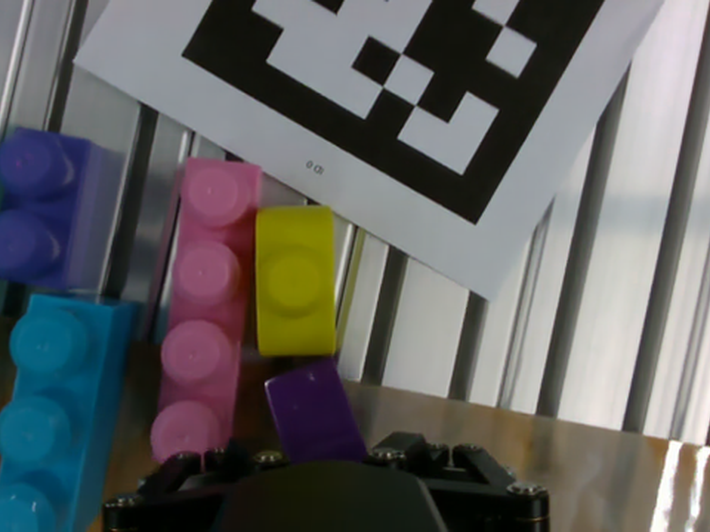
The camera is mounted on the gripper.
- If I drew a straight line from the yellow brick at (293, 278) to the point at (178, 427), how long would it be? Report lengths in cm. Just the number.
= 7.4
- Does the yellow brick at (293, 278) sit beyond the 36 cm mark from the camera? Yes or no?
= No
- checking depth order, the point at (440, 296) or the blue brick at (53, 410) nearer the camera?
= blue brick at (53, 410)
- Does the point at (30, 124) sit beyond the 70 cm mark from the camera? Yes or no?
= No
